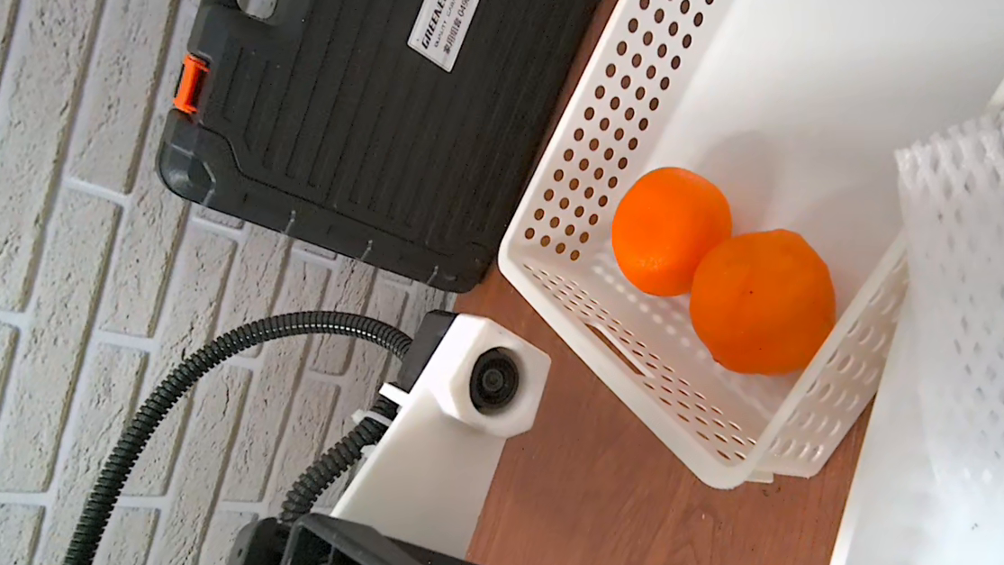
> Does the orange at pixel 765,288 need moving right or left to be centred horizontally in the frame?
left
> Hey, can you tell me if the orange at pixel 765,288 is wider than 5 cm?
yes
